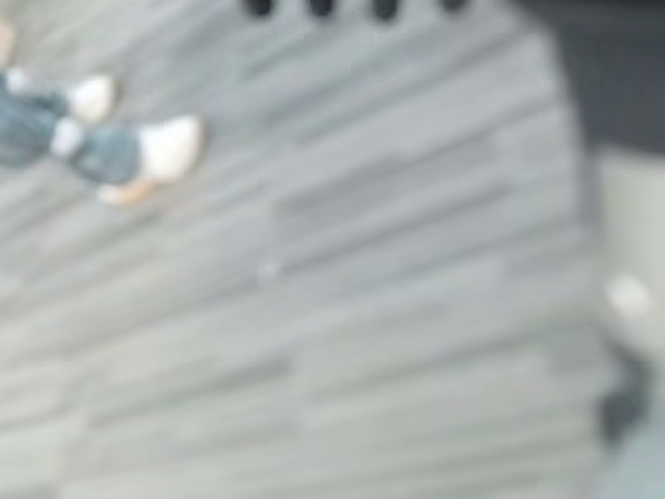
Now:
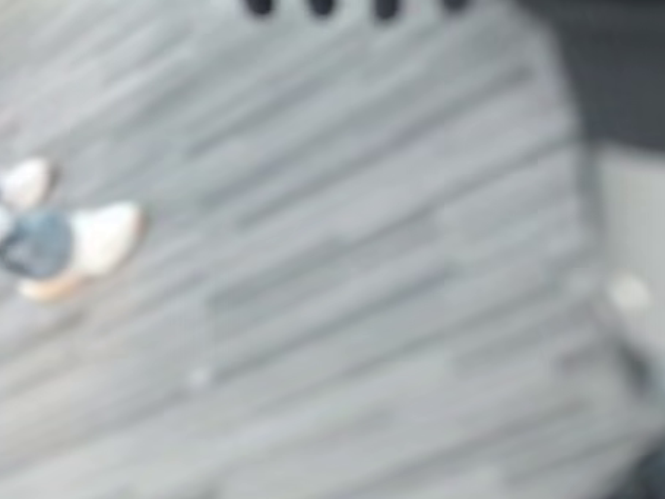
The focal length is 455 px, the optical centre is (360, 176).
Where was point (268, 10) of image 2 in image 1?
on the gripper
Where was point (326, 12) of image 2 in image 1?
on the gripper
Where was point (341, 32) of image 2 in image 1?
out of view
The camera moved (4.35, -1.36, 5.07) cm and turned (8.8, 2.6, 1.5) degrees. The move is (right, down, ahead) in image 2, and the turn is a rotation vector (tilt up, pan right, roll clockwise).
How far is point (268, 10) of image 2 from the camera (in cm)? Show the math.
Match in image 1: it moves with the camera, so can't triangulate
Estimated depth: about 22.8 cm
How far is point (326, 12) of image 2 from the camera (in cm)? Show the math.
Match in image 1: it moves with the camera, so can't triangulate
Estimated depth: about 25.3 cm
